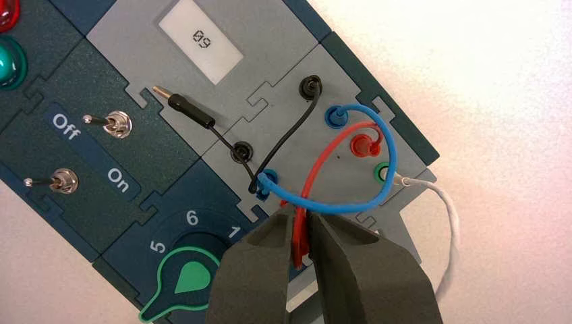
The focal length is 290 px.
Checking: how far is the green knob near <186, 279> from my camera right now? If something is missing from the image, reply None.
0.170 m.
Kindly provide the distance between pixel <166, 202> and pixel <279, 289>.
0.138 m.
